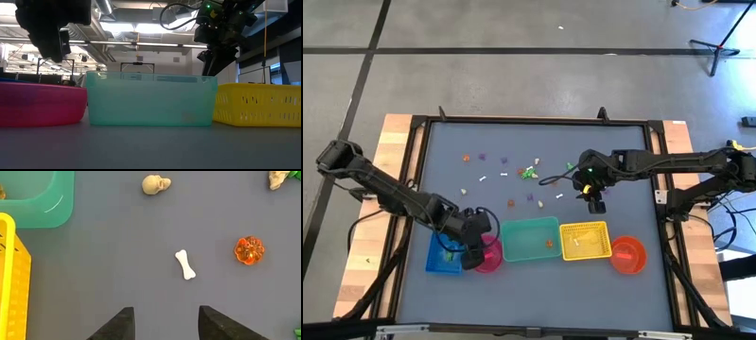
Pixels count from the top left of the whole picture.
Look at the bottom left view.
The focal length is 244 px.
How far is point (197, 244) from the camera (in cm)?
21.0
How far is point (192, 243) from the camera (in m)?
0.210
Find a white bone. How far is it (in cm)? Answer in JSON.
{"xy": [185, 264], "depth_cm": 20.4}
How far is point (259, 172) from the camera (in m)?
0.220
